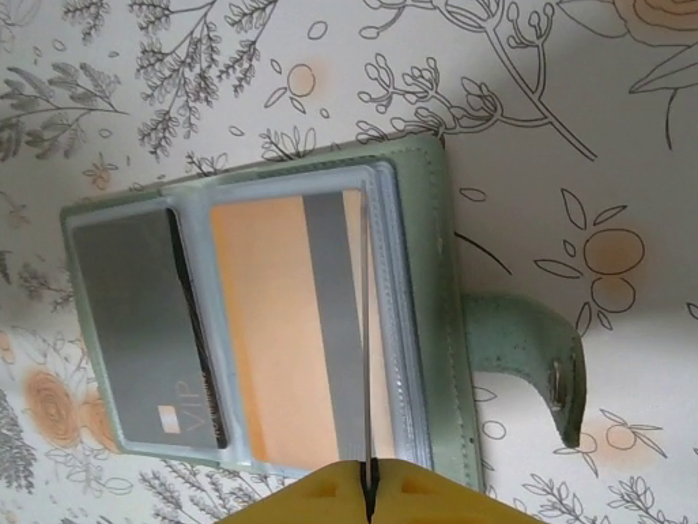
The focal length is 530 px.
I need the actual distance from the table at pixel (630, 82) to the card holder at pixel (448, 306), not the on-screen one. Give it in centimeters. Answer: 6.6
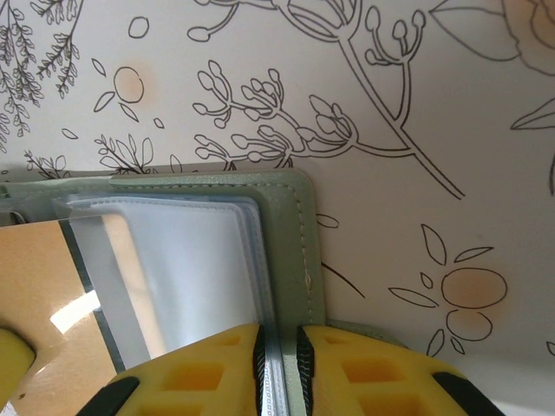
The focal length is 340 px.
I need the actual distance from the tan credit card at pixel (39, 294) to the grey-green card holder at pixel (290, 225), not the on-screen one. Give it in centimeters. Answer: 8.2
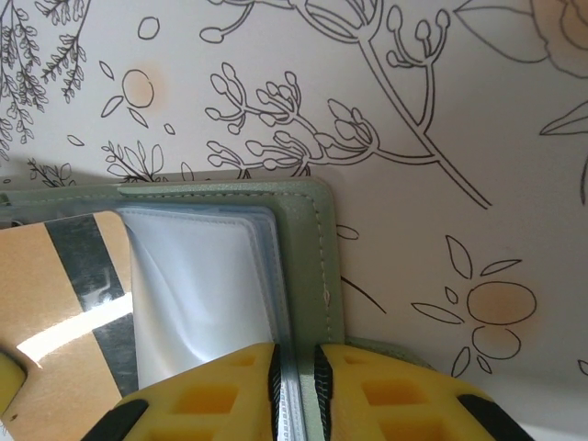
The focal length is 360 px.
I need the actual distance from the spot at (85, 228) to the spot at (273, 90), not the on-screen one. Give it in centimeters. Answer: 6.8
